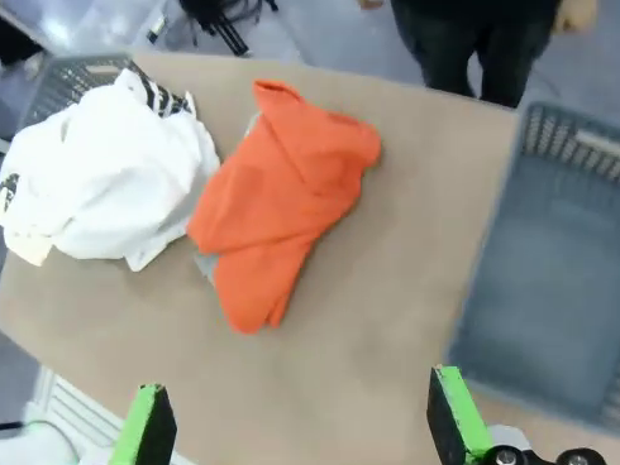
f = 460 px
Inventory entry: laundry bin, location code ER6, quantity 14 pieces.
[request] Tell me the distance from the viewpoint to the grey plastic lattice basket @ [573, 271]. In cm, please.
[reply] Roughly 49 cm from the viewpoint.
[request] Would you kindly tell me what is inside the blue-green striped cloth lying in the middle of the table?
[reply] The cloth in the middle of the table is actually plain orange-red, not blue-green striped, and nothing can be seen inside it.
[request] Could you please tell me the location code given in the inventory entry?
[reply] ER6
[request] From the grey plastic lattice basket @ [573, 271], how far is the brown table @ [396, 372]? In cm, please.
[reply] roughly 25 cm
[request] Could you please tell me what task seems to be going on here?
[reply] It looks like fabric items are being sorted or folded on a table.
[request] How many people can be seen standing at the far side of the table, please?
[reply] One person is partly visible there.
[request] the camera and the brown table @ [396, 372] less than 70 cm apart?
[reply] yep
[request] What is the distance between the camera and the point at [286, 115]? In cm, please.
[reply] That's 56 cm.
